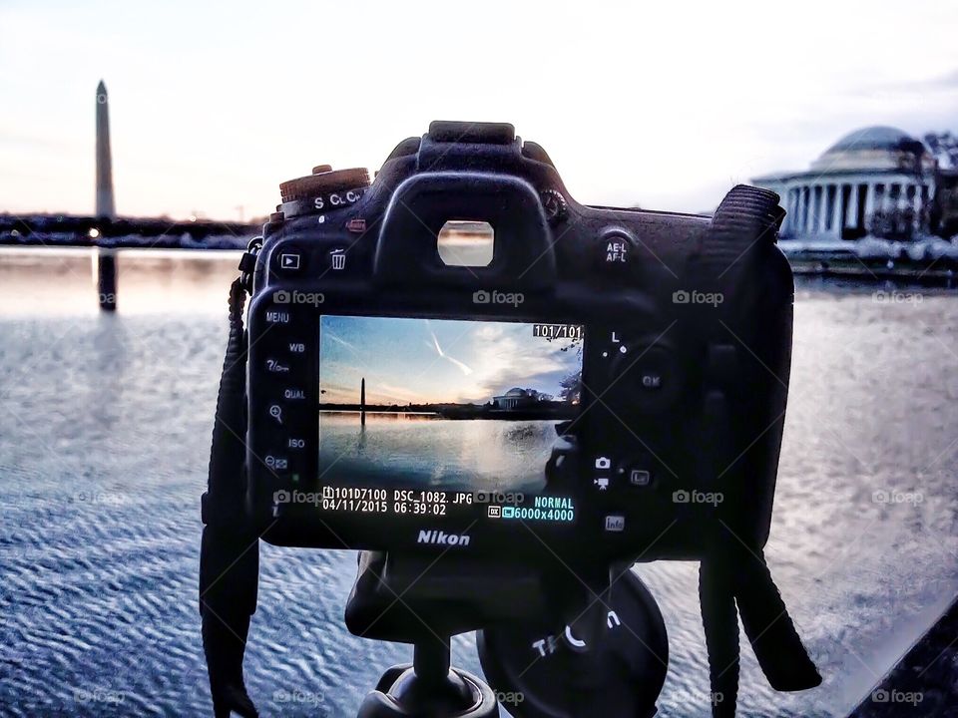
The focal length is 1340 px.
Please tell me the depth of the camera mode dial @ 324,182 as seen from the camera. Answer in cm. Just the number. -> 34.7
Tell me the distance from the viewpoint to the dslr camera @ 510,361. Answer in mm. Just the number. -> 336
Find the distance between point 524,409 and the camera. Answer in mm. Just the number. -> 339
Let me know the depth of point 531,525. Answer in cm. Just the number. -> 34.4
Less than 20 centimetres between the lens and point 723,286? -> No.
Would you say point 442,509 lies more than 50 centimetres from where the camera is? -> No.
